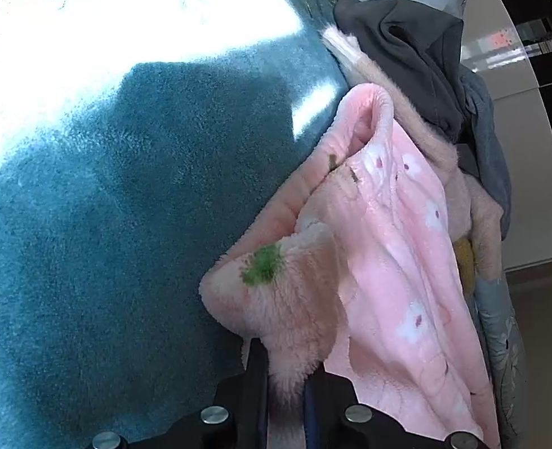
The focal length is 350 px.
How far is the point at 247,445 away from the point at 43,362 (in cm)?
6.1

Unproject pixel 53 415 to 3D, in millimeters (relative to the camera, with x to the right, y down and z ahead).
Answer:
(-63, 51, 70)

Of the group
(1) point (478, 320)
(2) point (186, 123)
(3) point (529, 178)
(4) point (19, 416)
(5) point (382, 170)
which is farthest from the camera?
(3) point (529, 178)

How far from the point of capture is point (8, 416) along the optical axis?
0.059 metres

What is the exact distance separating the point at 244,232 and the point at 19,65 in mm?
120

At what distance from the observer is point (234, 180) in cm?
16.4

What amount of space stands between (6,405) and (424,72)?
0.471m

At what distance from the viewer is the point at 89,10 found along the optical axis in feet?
0.379

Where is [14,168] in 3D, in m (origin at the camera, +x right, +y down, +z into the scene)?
(-0.079, -0.019, 0.082)

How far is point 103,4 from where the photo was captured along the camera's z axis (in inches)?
4.83

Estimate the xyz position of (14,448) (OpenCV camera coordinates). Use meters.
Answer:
(-0.070, 0.056, 0.057)

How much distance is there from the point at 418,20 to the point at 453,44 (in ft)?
0.193

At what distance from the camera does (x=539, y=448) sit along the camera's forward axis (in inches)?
58.32

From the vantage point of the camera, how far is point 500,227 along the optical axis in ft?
1.654

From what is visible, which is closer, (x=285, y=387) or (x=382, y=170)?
(x=285, y=387)

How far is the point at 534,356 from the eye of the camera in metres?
2.261

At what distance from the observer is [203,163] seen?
15.1cm

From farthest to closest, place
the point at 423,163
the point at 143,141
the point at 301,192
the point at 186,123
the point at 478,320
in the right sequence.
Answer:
the point at 478,320, the point at 423,163, the point at 301,192, the point at 186,123, the point at 143,141

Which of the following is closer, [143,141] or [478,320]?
[143,141]

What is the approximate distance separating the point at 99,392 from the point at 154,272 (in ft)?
0.150

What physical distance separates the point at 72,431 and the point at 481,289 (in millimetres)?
858

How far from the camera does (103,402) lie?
3.34 inches
